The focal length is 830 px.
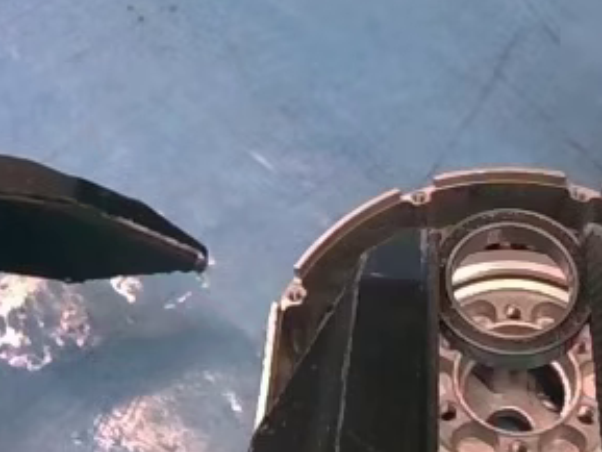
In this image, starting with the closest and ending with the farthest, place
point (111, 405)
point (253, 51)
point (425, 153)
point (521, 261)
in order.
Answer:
point (521, 261) < point (111, 405) < point (425, 153) < point (253, 51)

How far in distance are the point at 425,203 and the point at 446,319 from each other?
0.157ft

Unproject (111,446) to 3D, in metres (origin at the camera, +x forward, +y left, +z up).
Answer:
(0.185, 0.039, -0.046)

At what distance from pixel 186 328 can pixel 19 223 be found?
0.045 metres

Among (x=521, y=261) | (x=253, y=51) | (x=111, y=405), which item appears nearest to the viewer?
(x=521, y=261)

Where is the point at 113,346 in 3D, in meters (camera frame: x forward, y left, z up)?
(0.201, 0.042, -0.028)

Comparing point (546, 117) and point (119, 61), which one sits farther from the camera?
point (119, 61)

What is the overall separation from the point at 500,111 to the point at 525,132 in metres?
0.011

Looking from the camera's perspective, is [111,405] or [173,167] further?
[173,167]

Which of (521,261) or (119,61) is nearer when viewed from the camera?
(521,261)

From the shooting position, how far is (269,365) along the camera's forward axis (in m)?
0.150

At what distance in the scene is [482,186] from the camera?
17.4 cm

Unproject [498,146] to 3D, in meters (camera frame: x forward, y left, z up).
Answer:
(0.224, -0.055, 0.022)

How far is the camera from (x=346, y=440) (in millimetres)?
66

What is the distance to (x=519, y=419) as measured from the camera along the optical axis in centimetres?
14.6

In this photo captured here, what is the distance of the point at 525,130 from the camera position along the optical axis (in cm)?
22.7

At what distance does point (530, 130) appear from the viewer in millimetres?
226

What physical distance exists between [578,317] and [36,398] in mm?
127

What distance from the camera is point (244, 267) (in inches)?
8.27

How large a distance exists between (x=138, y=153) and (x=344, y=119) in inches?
2.32

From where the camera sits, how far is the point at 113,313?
20.7cm

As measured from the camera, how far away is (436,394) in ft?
0.233
